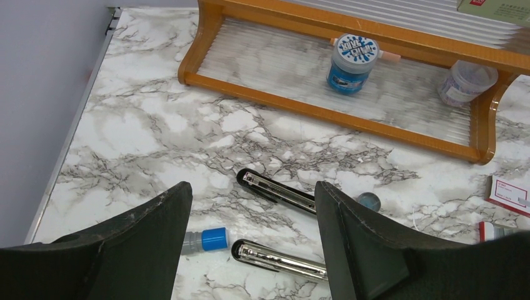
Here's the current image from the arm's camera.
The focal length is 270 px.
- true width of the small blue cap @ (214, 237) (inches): 1.3
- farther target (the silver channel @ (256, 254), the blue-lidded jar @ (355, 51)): blue-lidded jar
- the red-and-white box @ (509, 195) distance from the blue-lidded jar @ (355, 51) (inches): 11.8
